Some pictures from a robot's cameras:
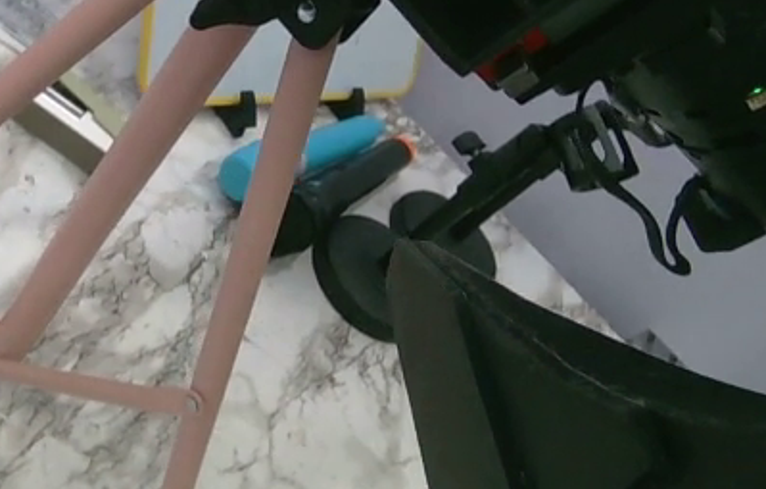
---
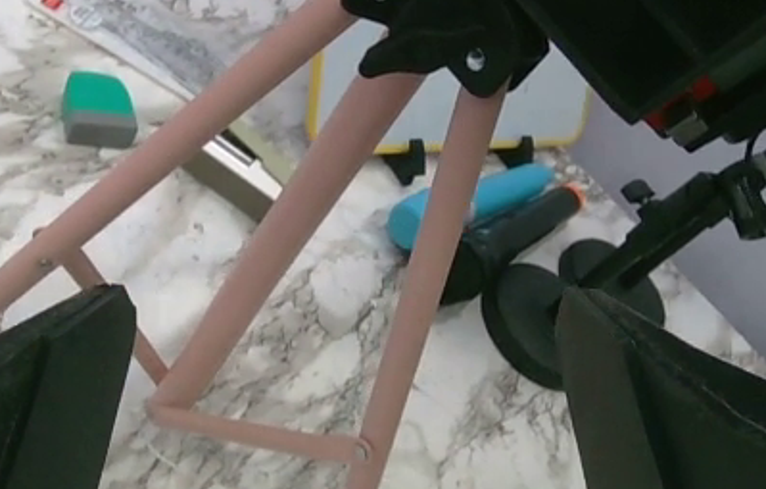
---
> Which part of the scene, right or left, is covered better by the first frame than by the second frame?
right
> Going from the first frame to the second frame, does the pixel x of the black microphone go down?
no
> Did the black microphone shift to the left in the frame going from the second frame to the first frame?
yes
